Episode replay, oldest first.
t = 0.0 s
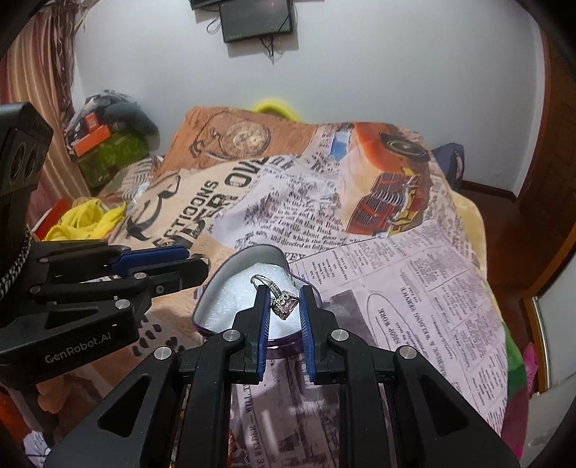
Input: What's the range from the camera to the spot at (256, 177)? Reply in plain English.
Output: The spot at (256, 177) is at a depth of 0.317 metres.
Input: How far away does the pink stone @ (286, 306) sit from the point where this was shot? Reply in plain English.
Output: From where the picture was taken, the pink stone @ (286, 306) is about 0.121 metres away.
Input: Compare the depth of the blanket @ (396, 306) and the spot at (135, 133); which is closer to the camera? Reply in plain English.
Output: Measured from the camera, the closer of the blanket @ (396, 306) and the spot at (135, 133) is the blanket @ (396, 306).
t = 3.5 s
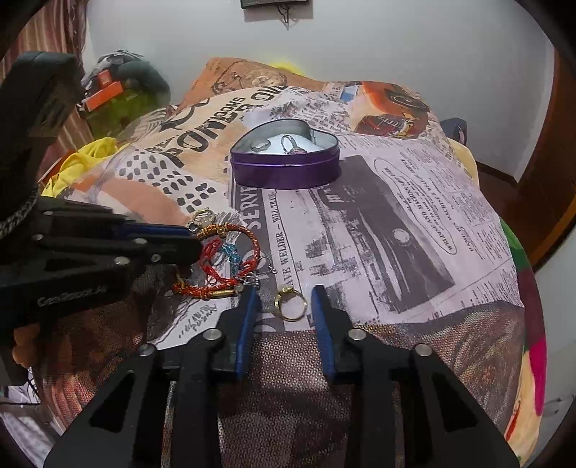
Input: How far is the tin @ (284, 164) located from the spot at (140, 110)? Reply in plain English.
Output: The direct distance between the tin @ (284, 164) and the spot at (140, 110) works out to 1.706 metres.
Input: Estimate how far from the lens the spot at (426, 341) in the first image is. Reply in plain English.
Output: The spot at (426, 341) in the first image appears at a camera distance of 0.138 metres.
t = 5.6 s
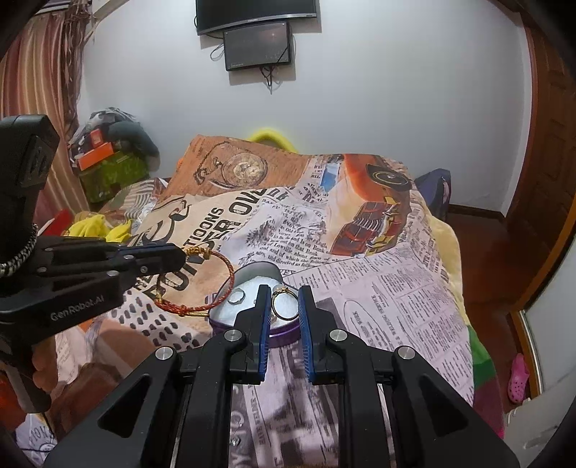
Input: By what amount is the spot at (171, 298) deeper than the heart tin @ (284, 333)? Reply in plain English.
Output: In this image, the spot at (171, 298) is behind the heart tin @ (284, 333) by roughly 0.049 metres.
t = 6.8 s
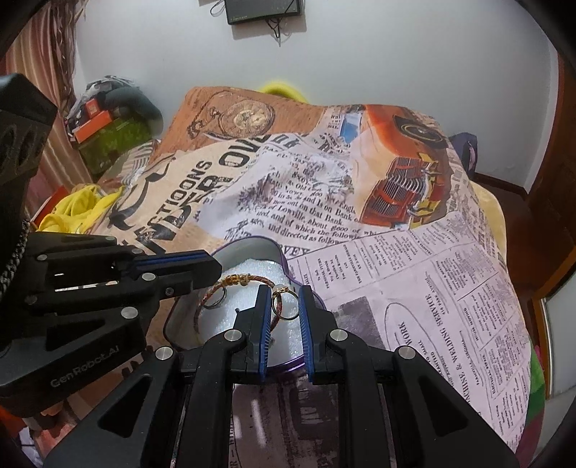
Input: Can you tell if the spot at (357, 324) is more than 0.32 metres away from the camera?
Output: no
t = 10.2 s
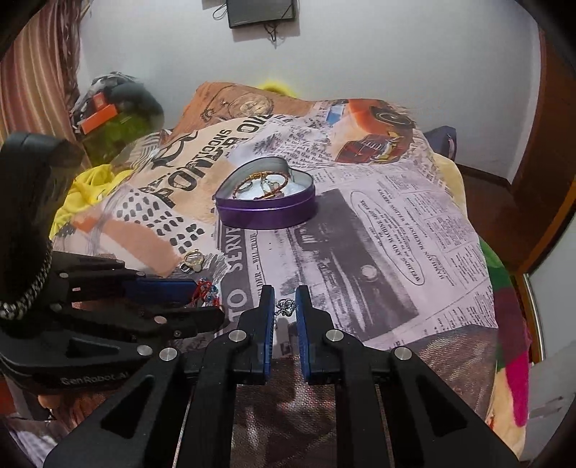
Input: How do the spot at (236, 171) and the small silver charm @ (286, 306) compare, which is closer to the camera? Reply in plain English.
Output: Weighing the spot at (236, 171) against the small silver charm @ (286, 306) for camera distance, the nearer is the small silver charm @ (286, 306).
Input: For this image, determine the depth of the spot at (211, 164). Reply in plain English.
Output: Along the camera's viewing axis, the spot at (211, 164) is 0.287 metres out.
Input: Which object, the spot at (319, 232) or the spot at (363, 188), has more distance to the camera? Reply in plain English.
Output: Comparing the spot at (363, 188) and the spot at (319, 232), the more distant object is the spot at (363, 188).
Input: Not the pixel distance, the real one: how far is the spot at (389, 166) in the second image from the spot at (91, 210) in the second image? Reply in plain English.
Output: Between the spot at (389, 166) in the second image and the spot at (91, 210) in the second image, the distance is 0.269 metres.
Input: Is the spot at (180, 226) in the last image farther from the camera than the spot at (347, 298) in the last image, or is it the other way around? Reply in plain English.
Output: For the spot at (180, 226) in the last image versus the spot at (347, 298) in the last image, the deeper object is the spot at (180, 226) in the last image.
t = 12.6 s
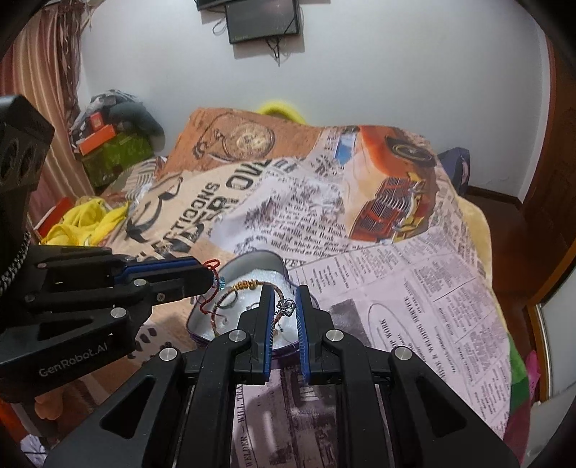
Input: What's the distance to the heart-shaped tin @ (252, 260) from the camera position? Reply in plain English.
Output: The heart-shaped tin @ (252, 260) lies at roughly 0.199 metres from the camera.
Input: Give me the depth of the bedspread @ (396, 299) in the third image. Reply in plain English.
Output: From the lens, the bedspread @ (396, 299) in the third image is about 0.228 metres away.
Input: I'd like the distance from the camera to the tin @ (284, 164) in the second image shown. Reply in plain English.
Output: Measured from the camera, the tin @ (284, 164) in the second image shown is 0.177 metres away.
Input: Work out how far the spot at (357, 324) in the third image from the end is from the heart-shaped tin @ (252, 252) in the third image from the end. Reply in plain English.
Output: The spot at (357, 324) in the third image from the end and the heart-shaped tin @ (252, 252) in the third image from the end are 0.090 metres apart.
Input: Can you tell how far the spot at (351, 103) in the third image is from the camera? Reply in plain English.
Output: In camera coordinates, the spot at (351, 103) in the third image has a depth of 1.102 metres.
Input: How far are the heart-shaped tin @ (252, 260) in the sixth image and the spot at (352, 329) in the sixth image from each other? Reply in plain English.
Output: The real-world distance between the heart-shaped tin @ (252, 260) in the sixth image and the spot at (352, 329) in the sixth image is approximately 0.105 metres.
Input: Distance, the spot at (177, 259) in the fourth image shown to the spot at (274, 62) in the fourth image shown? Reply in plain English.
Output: Measured point to point, the spot at (177, 259) in the fourth image shown and the spot at (274, 62) in the fourth image shown are 1.299 metres apart.
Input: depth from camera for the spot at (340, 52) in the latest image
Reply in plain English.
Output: The estimated depth of the spot at (340, 52) in the latest image from the camera is 0.856 metres.
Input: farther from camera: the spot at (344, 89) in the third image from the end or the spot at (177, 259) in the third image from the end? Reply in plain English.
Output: Ranking the spot at (344, 89) in the third image from the end and the spot at (177, 259) in the third image from the end by depth, the farther comes out as the spot at (344, 89) in the third image from the end.
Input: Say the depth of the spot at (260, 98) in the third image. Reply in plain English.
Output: As far as I can tell, the spot at (260, 98) in the third image is 1.172 metres from the camera.
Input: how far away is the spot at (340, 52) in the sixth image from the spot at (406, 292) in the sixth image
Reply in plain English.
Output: Between the spot at (406, 292) in the sixth image and the spot at (340, 52) in the sixth image, the distance is 1.277 metres.
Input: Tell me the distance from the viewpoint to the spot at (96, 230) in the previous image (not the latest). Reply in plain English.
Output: The camera sees the spot at (96, 230) in the previous image (not the latest) at a depth of 0.182 metres.
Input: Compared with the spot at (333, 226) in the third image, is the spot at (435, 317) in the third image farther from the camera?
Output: no
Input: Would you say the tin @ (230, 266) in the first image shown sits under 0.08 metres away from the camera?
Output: no
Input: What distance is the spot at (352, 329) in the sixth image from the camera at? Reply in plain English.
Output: The spot at (352, 329) in the sixth image lies at roughly 0.159 metres from the camera.
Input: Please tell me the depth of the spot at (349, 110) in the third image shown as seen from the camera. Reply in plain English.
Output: The range from the camera to the spot at (349, 110) in the third image shown is 1.132 metres.
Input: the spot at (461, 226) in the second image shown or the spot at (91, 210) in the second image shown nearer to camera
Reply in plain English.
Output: Of the spot at (461, 226) in the second image shown and the spot at (91, 210) in the second image shown, the shallower in depth is the spot at (91, 210) in the second image shown.
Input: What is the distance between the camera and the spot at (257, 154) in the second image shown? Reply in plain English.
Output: The spot at (257, 154) in the second image shown appears at a camera distance of 0.176 metres.
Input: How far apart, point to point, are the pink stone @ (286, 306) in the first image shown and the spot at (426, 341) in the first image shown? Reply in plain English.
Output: The direct distance between the pink stone @ (286, 306) in the first image shown and the spot at (426, 341) in the first image shown works out to 0.125 metres.
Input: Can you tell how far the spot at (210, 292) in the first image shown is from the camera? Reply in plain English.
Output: Relative to the camera, the spot at (210, 292) in the first image shown sits at a depth of 0.178 metres.
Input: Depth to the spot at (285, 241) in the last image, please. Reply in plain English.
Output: The distance between the camera and the spot at (285, 241) in the last image comes out to 0.245 metres.
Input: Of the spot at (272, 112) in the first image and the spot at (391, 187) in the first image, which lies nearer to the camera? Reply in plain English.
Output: Comparing the spot at (272, 112) in the first image with the spot at (391, 187) in the first image, the nearer to the camera is the spot at (391, 187) in the first image.
